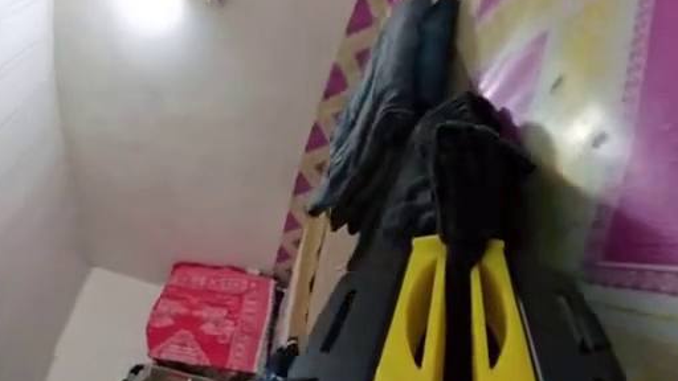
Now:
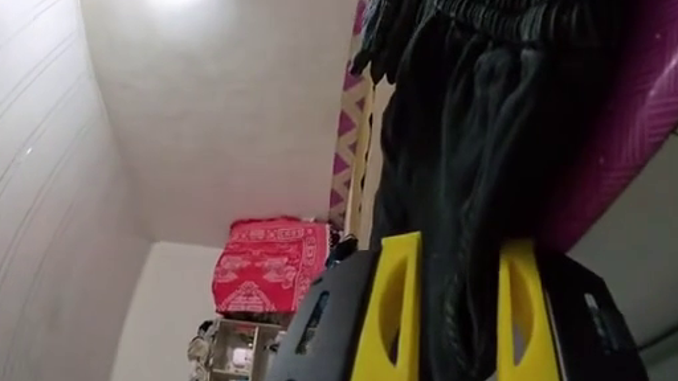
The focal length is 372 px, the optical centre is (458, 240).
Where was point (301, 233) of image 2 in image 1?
[244, 286]
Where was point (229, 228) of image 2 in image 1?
[171, 268]
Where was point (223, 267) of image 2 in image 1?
[159, 311]
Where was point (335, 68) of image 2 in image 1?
[299, 128]
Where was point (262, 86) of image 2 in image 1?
[222, 134]
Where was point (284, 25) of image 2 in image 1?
[252, 76]
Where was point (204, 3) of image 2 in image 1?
[175, 37]
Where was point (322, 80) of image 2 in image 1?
[284, 137]
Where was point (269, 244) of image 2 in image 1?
[210, 292]
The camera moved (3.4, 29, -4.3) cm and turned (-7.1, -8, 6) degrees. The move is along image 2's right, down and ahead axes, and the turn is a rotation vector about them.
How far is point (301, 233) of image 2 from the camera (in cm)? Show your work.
In image 1: (244, 286)
Lens distortion: too large to triangulate
Estimated depth ≈ 376.4 cm
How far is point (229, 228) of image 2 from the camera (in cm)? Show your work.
In image 1: (171, 268)
Lens distortion: too large to triangulate
Estimated depth ≈ 386.7 cm
